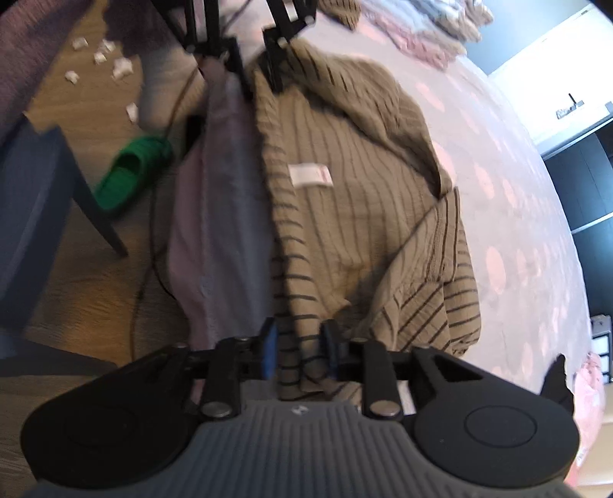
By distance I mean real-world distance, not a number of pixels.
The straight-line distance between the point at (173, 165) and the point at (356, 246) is 680 millimeters.
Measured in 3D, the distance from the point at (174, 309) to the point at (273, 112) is 565 millimeters.
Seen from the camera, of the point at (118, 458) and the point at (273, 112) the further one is the point at (273, 112).
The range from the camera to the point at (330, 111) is 238 millimeters.
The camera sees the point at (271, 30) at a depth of 168 millimeters.
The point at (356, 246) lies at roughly 202 millimeters from the camera.
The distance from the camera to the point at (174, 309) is 627 millimeters.
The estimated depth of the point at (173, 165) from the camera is 703 millimeters.
